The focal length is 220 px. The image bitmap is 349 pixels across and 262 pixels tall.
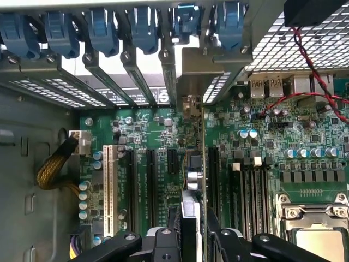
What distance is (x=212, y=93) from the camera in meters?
0.171

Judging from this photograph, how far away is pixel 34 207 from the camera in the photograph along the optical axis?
0.532ft

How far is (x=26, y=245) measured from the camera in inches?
6.04

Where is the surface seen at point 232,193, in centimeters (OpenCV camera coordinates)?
(5.7, 5.9, 21.0)

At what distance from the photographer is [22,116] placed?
15.2cm

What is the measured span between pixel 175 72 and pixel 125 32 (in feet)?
0.110

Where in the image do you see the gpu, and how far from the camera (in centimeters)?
[191, 210], 12.1 centimeters

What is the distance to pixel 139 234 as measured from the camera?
0.697ft

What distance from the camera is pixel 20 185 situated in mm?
149

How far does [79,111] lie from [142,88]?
0.098 m

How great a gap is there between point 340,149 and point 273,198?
0.276 feet

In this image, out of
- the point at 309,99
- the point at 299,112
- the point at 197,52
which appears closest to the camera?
the point at 197,52

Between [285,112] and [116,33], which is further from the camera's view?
[285,112]

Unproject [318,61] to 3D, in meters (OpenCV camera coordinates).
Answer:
(0.113, -0.056, 0.167)

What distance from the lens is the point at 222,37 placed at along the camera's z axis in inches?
3.97

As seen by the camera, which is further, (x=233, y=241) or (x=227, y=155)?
(x=227, y=155)

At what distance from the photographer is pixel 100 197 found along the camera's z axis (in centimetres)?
21.6

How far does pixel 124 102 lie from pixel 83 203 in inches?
4.15

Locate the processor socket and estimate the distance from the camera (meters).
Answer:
[317,229], 0.202 meters
